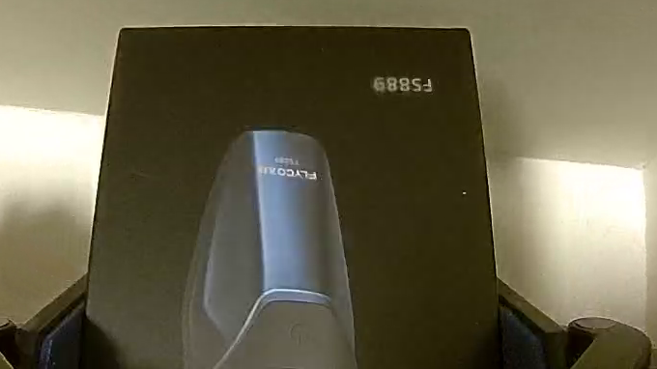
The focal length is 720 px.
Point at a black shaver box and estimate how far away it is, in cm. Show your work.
Location: (294, 263)
Edge pixels: (90, 261), (492, 252)
Apparent size = sqrt((492 - 90)^2 + (261 - 252)^2) = 402 px
Actual size ≈ 7.1 cm
Depth = focal length * actual size / apparent size = 720 * 7.1 / 402 = 12.7 cm
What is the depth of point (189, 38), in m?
0.141
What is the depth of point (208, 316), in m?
0.117
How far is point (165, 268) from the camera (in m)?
0.122
